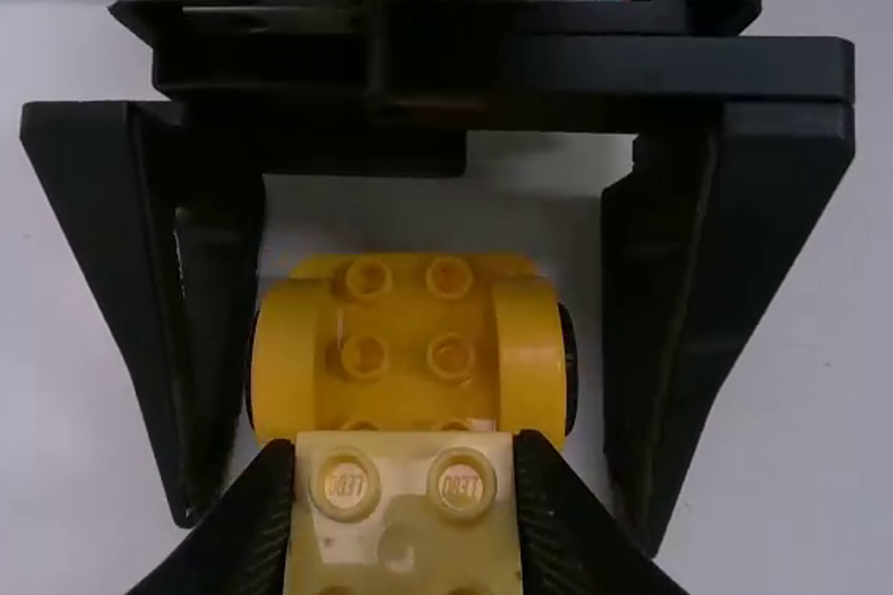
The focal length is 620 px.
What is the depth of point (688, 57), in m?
0.085
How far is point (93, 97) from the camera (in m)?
0.181
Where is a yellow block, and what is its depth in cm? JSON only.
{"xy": [373, 343], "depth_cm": 11.8}
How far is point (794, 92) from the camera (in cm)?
8.4
